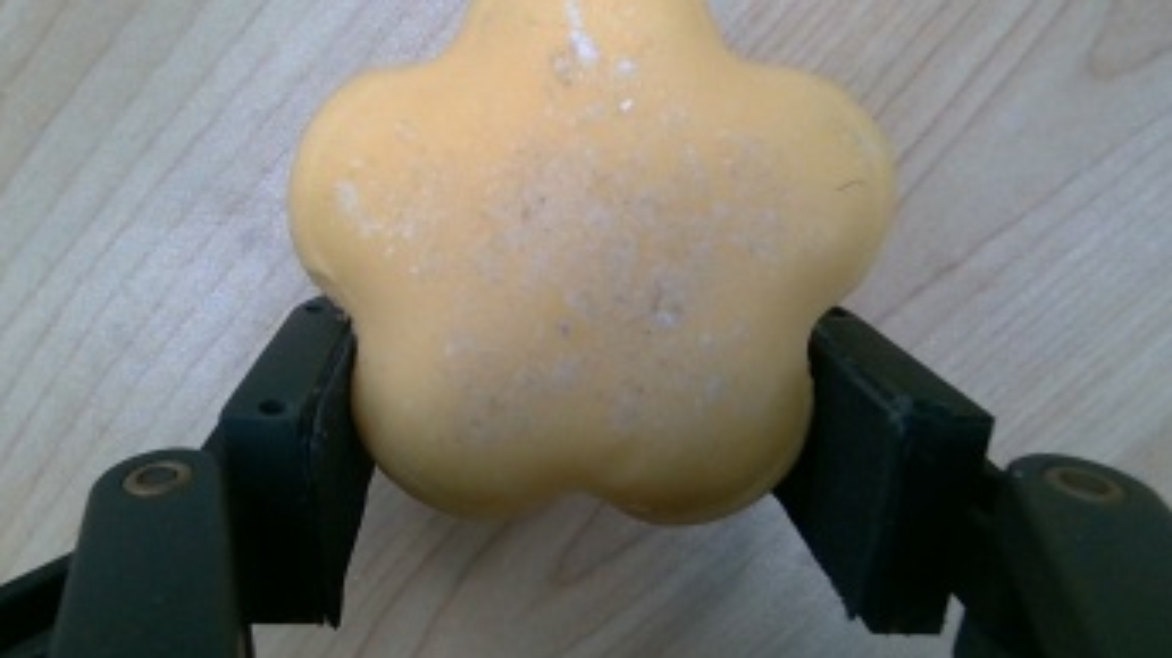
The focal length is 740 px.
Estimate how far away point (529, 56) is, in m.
0.07
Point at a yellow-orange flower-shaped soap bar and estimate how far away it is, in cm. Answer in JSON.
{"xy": [594, 199], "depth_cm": 7.3}
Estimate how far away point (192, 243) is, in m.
0.12
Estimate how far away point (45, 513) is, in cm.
12.4
